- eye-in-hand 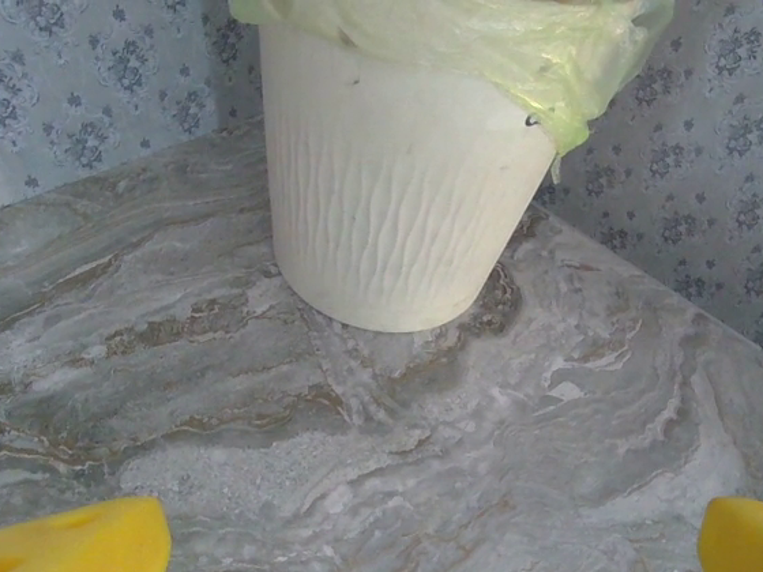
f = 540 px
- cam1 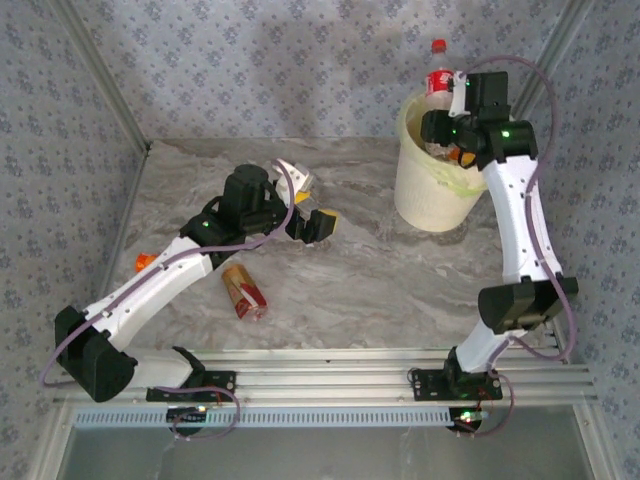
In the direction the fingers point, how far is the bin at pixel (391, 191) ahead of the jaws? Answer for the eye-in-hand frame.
Close to 29.5 cm.
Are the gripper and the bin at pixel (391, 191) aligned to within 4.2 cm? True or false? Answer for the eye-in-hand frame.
True.
